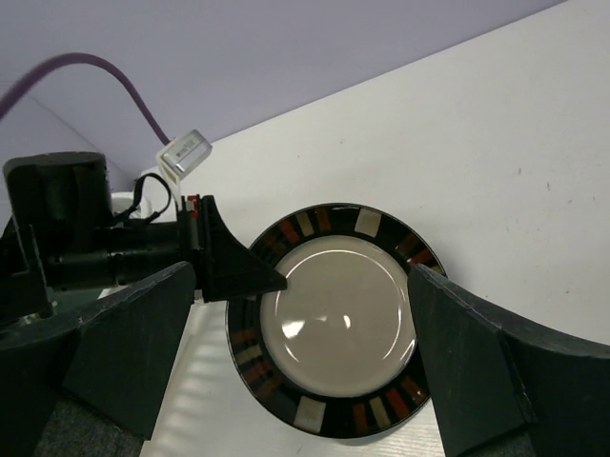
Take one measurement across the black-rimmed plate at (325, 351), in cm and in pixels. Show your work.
True size ≈ 21.1 cm
Edge pixels: (317, 434), (346, 205)
Size in the image = √((346 - 317)² + (434 - 205)²) = 231 px
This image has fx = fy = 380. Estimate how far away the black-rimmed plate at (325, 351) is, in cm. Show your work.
Distance = focal length · true size / size in the image = 380 · 21.1 / 231 = 34.7 cm
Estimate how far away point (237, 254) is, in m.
0.352
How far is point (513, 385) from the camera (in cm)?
7.0
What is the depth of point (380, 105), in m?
0.617
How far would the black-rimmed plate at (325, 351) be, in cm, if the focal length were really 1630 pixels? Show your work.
Distance = focal length · true size / size in the image = 1630 · 21.1 / 231 = 148.9 cm
